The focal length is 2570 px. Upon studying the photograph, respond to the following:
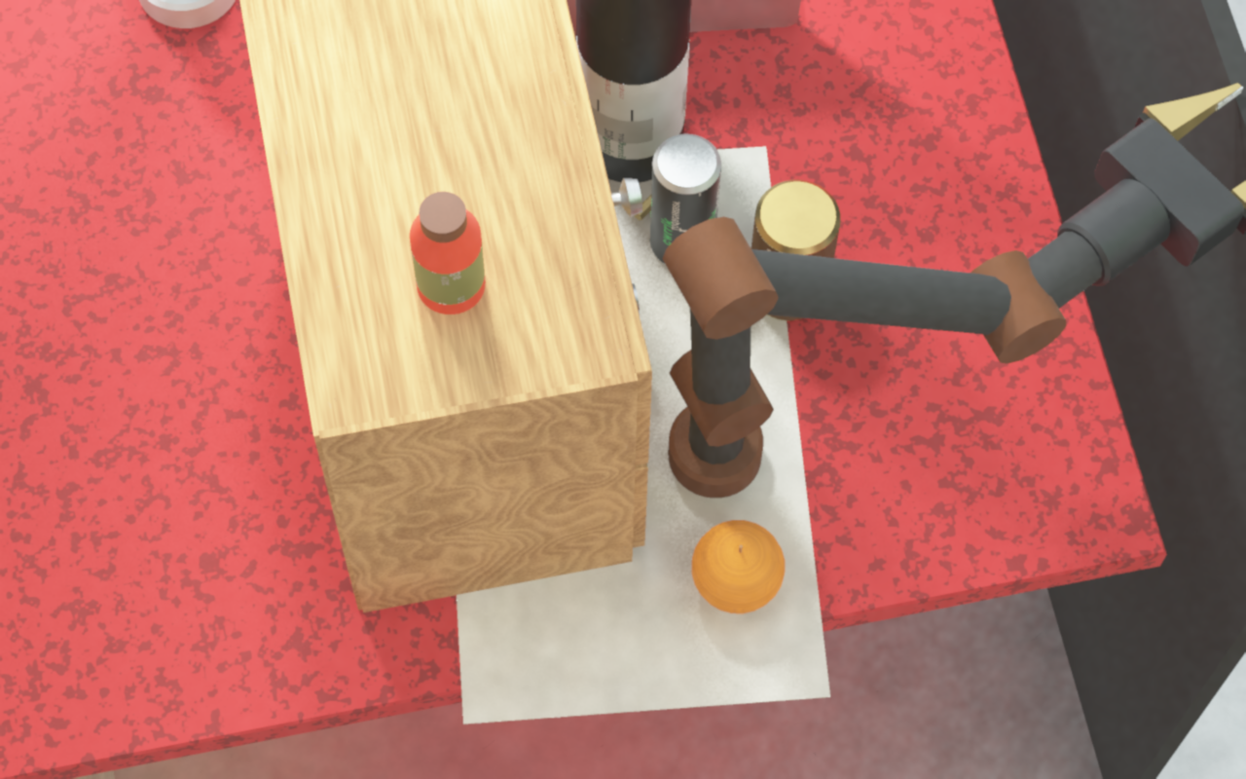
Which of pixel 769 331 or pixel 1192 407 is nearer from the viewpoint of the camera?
pixel 769 331

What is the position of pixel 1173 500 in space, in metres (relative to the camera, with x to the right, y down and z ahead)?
(0.497, 0.101, 2.319)

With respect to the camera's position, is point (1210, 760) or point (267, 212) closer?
point (267, 212)

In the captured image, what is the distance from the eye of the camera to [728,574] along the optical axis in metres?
1.915

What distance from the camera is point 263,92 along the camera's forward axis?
176.9 cm

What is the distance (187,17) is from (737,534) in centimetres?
66.1

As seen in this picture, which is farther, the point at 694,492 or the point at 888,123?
the point at 888,123

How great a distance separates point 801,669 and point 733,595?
8.4 cm

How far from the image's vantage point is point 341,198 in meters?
1.735

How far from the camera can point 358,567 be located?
1.878m

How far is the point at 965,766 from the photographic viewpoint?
2.762 meters

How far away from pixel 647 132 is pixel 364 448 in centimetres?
47.5

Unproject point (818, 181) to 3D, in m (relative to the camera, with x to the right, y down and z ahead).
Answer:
(0.161, -0.172, 2.125)

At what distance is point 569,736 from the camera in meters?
2.773

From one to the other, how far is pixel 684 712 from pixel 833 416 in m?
0.823

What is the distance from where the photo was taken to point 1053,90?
8.067ft

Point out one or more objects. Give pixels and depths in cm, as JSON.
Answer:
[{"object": "can", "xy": [682, 188], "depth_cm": 196.9}]

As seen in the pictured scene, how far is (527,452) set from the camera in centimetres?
174.9
